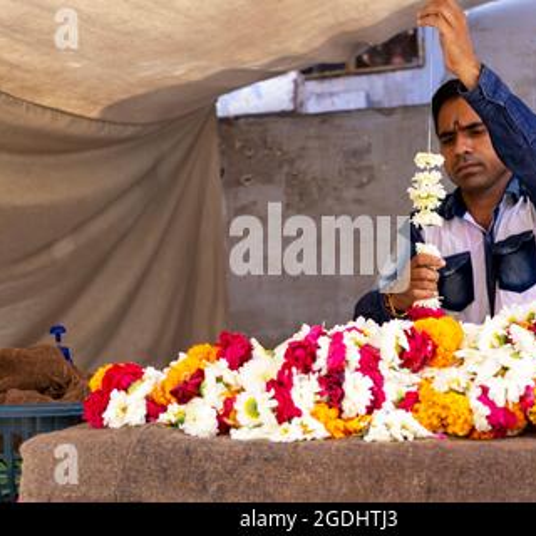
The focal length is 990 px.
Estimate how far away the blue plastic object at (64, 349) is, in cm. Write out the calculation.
Edge pixels: (51, 326), (72, 363)
Physical span ~ 18.3 cm
Span in the image = sqrt((72 - 51)**2 + (363 - 326)**2) = 43 px
Distance from the camera = focal length * physical span / span in the image = 990 * 18.3 / 43 = 421.3 cm
